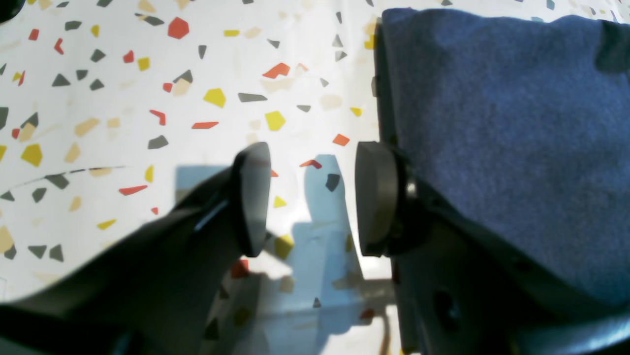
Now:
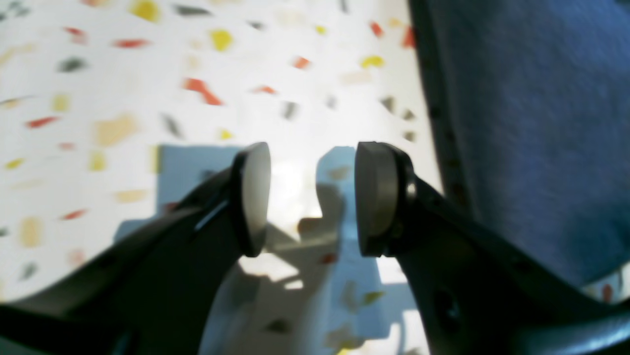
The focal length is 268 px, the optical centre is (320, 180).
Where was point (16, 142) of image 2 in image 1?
[114, 206]
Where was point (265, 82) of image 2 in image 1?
[315, 157]
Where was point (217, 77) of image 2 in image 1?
[276, 153]
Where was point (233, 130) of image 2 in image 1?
[288, 199]
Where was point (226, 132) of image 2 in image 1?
[282, 200]
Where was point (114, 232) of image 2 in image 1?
hidden
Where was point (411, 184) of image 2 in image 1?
on the gripper
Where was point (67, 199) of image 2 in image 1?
hidden
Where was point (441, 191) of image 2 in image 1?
hidden
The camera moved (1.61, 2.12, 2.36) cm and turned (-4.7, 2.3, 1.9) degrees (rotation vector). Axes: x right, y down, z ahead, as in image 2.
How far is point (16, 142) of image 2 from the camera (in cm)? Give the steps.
In image 1: (114, 206)
Lens distortion: too large to triangulate
Estimated depth: about 10.8 cm
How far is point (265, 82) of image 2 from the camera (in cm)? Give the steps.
In image 1: (315, 157)
Lens distortion: small
With the camera's turn undone = (315, 157) rotated by (4.7, -2.3, -1.9) degrees = (303, 135)
Parallax in y = 135 - 82 = 53 px
Pixels from centre = 135 - 180 = -45 px
Depth = (focal length * move down - pixels from centre * move ahead) / parallax = (268 * 2.12 - (-45) * 2.36) / 53 = (568.16 - (-106.2)) / 53 = 674.36 / 53 = 12.7 cm
